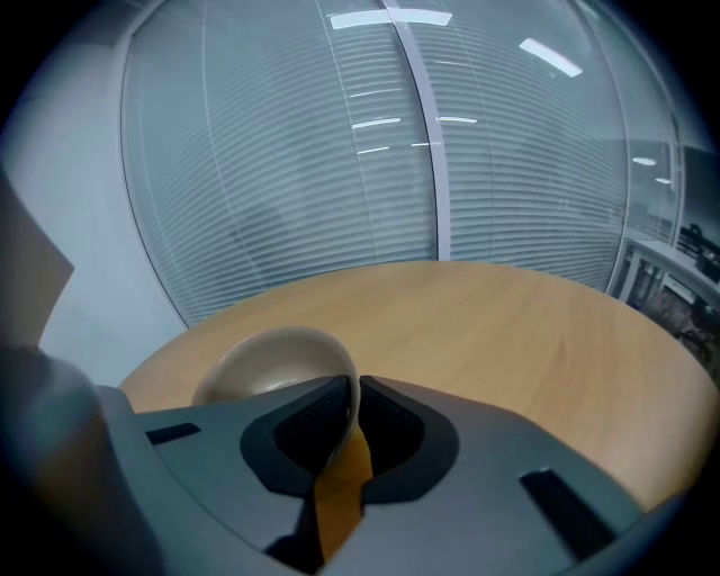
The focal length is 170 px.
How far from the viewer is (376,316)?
215 millimetres

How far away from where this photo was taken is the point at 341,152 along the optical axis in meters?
0.305

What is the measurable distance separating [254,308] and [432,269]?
0.361 metres

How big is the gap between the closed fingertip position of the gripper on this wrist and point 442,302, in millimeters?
155

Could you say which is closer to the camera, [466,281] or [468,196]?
[466,281]

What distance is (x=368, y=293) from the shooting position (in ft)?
0.892

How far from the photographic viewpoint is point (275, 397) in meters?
0.071

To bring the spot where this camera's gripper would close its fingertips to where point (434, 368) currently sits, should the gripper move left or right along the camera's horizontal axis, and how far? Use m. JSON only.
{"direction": "right", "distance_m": 0.071}

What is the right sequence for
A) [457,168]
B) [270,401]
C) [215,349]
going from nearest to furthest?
[270,401] → [215,349] → [457,168]

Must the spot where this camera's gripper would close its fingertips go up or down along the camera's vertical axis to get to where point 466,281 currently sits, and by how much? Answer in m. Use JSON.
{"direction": "up", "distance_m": 0.061}

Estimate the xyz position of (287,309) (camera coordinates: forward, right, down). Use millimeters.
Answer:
(287, -129, 41)

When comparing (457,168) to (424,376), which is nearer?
(424,376)

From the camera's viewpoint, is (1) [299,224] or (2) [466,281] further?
(1) [299,224]

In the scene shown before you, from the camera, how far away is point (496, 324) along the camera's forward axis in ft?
0.484

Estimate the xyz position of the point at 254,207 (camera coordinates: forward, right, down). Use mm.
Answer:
(359, -261, -197)

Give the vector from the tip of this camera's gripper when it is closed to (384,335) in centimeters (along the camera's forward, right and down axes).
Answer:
(7.5, 3.4, 0.1)

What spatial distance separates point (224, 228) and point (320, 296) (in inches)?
14.16

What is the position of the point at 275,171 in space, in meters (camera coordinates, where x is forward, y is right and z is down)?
(0.321, -0.195, -0.266)

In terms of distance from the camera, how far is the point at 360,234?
1.275 feet

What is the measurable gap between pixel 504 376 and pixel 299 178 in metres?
0.464

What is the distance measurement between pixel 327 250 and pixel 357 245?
73mm

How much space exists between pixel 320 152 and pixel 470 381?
450 millimetres

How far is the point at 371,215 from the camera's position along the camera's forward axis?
1.204ft

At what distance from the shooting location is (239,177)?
1.054ft

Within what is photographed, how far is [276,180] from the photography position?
1.085ft

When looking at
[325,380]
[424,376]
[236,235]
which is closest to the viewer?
[325,380]

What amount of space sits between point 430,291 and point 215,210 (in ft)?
1.824
